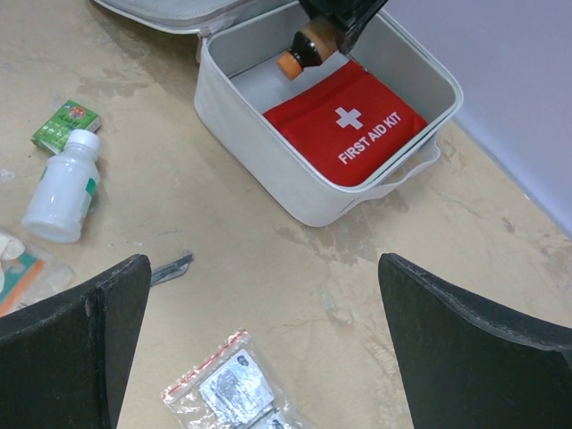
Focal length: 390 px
depth of the case at 257,161
I need it in cm.
Answer: 40.0 cm.
Which of the two, the spot at pixel 159,22 or the spot at pixel 401,355, is further from the camera?
Answer: The spot at pixel 159,22.
the camera and the spot at pixel 3,211 less than 50 cm apart? Answer yes or no.
Answer: Yes.
